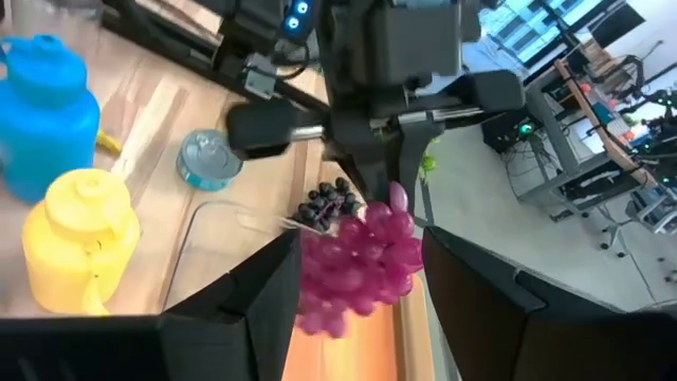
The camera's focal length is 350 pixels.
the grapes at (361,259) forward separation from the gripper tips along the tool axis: 0.08 metres
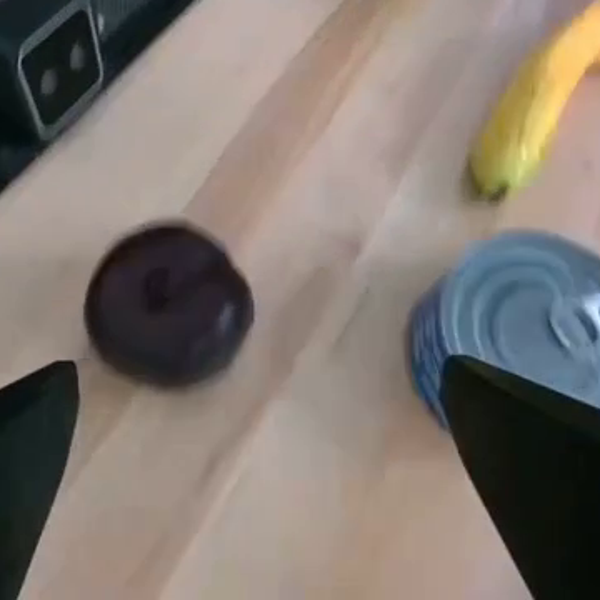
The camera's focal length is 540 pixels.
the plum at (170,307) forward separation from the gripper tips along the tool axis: 0.06 metres
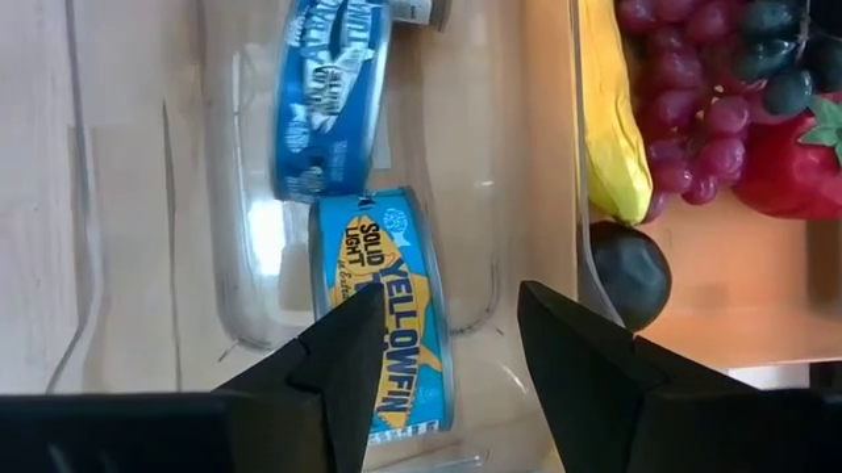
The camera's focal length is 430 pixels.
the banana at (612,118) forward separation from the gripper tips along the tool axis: 0.10 metres
